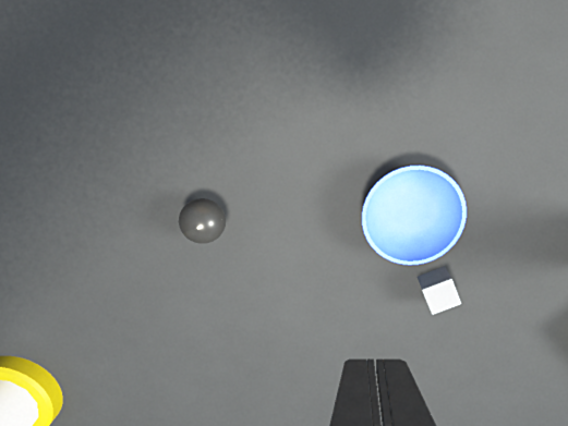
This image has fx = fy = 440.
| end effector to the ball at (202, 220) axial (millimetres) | 220 |
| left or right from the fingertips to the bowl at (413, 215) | right |
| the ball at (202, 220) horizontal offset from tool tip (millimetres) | left by 119 |
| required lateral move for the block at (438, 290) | right |
